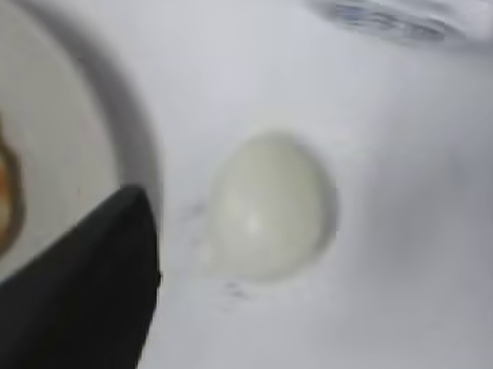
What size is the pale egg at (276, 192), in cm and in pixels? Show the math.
True size ≈ 6.0 cm
Endpoints: (254, 282), (290, 137)
Size in pixels = √((290 - 254)² + (282 - 137)²) = 149 px
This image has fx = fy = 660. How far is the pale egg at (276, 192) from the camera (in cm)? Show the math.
Depth = focal length · true size / size in pixels = 660 · 6.0 / 149 = 26.6 cm
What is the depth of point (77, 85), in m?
0.280
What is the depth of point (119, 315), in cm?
10.3
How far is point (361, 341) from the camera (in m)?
0.293
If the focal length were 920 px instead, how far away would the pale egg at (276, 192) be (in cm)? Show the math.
Depth = focal length · true size / size in pixels = 920 · 6.0 / 149 = 37.0 cm
